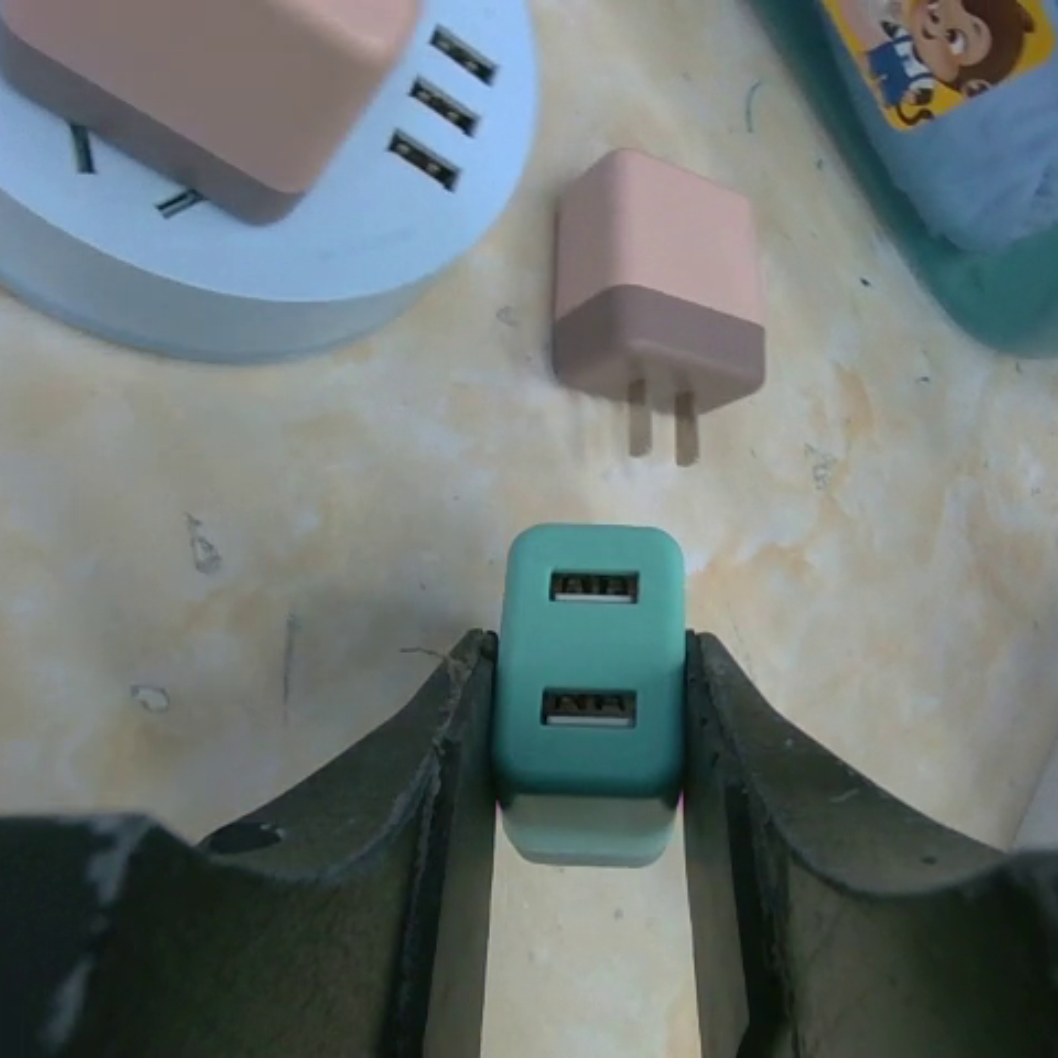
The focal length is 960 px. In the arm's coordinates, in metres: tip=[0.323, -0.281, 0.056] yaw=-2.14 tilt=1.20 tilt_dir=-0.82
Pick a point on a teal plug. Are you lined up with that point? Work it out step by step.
Teal plug: pixel (594, 693)
Going straight down, the gripper lands at: (477, 676)
Gap right in the picture ≈ -0.011 m, after correcting for the viewing angle (in raw pixels, the point is right of the landing spot)
Gap up in the picture ≈ -0.008 m
Picture right, in the arm's axes = (cos(yaw), sin(yaw)) = (cos(-2.14), sin(-2.14)) = (-0.539, -0.842)
Picture up, in the arm's axes = (-sin(yaw), cos(yaw)) = (0.842, -0.539)
Move = gap right · picture right + gap up · picture up = -0.011 · (-0.539, -0.842) + (-0.008) · (0.842, -0.539) = (-0.001, 0.014) m
Goal = tip + move = (0.323, -0.281) + (-0.001, 0.014) = (0.322, -0.267) m
Distance to move = √((-0.001)² + 0.014²) = 0.014 m
Lined up (within 0.02 m)? 0.014 < 0.02, so yes
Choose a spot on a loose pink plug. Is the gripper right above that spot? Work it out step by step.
Loose pink plug: pixel (657, 296)
Going straight down, the gripper lands at: (477, 676)
Gap right in the picture ≈ 0.022 m
Gap up in the picture ≈ 0.073 m
Picture right, in the arm's axes = (cos(yaw), sin(yaw)) = (cos(-2.14), sin(-2.14)) = (-0.539, -0.842)
Picture up, in the arm's axes = (-sin(yaw), cos(yaw)) = (0.842, -0.539)
Move = gap right · picture right + gap up · picture up = 0.022 · (-0.539, -0.842) + 0.073 · (0.842, -0.539) = (0.050, -0.058) m
Goal = tip + move = (0.323, -0.281) + (0.050, -0.058) = (0.373, -0.339) m
Distance to move = √(0.050² + (-0.058)²) = 0.077 m
Lined up (within 0.02 m)? 0.077 ≥ 0.02, so no
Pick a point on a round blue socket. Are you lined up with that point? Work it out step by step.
Round blue socket: pixel (173, 199)
Going straight down, the gripper lands at: (477, 676)
Gap right in the picture ≈ -0.067 m
Gap up in the picture ≈ 0.060 m
Picture right, in the arm's axes = (cos(yaw), sin(yaw)) = (cos(-2.14), sin(-2.14)) = (-0.539, -0.842)
Picture up, in the arm's axes = (-sin(yaw), cos(yaw)) = (0.842, -0.539)
Move = gap right · picture right + gap up · picture up = -0.067 · (-0.539, -0.842) + 0.060 · (0.842, -0.539) = (0.087, 0.024) m
Goal = tip + move = (0.323, -0.281) + (0.087, 0.024) = (0.410, -0.257) m
Distance to move = √(0.087² + 0.024²) = 0.090 m
Lined up (within 0.02 m)? 0.090 ≥ 0.02, so no
